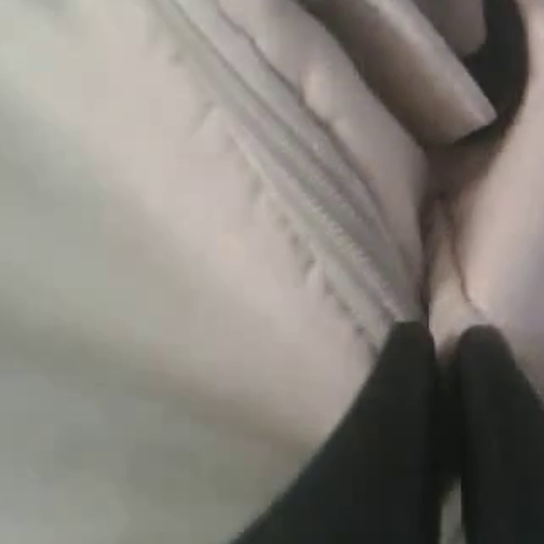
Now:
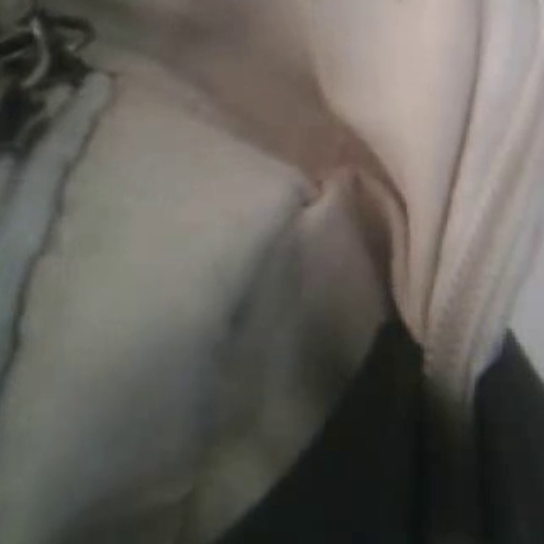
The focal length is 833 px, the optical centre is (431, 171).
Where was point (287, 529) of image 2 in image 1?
on the gripper
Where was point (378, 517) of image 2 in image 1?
on the gripper
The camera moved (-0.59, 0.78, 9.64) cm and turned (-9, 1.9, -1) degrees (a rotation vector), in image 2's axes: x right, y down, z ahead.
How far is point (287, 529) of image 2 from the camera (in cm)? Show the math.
Match in image 1: it moves with the camera, so can't triangulate
Depth ≈ 7.1 cm
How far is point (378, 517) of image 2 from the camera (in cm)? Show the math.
Match in image 1: it moves with the camera, so can't triangulate
Depth ≈ 7.5 cm
